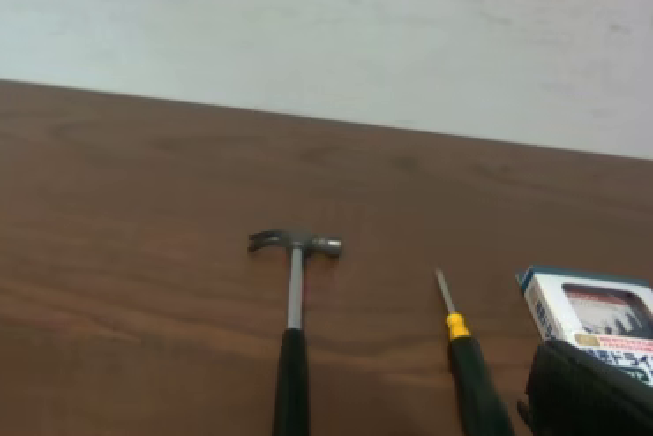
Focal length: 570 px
[request] A box must be placed so both the screwdriver seen at [487, 428] and the hammer seen at [292, 401] are to its left in the image. Which one should it sit just beside, the hammer seen at [292, 401] or the screwdriver seen at [487, 428]?
[a] the hammer
[b] the screwdriver
[reply] [b]
[request] If the screwdriver seen at [487, 428] were stacked directly on top of the hammer seen at [292, 401], which way would the screwdriver seen at [487, 428] have to shift sideways in the image: left or right?
[a] left
[b] right
[reply] [a]
